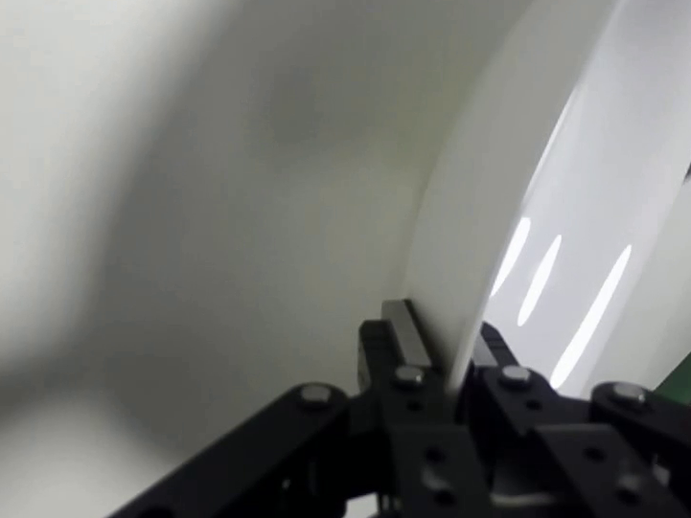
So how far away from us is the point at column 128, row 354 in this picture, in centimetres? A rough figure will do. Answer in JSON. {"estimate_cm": 16}
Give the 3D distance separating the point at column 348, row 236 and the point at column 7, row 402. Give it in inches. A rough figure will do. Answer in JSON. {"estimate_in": 4}
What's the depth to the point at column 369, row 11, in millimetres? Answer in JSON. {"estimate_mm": 177}
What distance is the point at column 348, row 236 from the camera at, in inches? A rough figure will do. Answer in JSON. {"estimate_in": 8}
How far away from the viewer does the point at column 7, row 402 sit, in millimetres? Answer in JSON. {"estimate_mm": 138}
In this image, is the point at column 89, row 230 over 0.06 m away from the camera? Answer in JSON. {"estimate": true}
